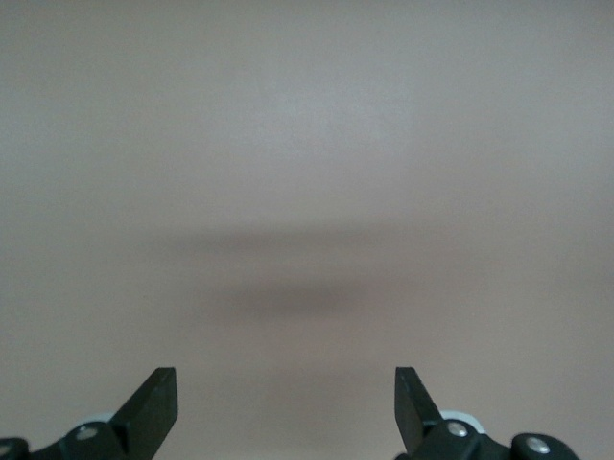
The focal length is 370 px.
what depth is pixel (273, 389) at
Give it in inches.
21 inches.
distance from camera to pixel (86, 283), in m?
0.51 metres.
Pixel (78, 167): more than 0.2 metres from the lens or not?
Yes.
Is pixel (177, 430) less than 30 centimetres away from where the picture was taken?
No.
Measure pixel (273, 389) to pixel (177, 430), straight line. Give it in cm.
16 centimetres.
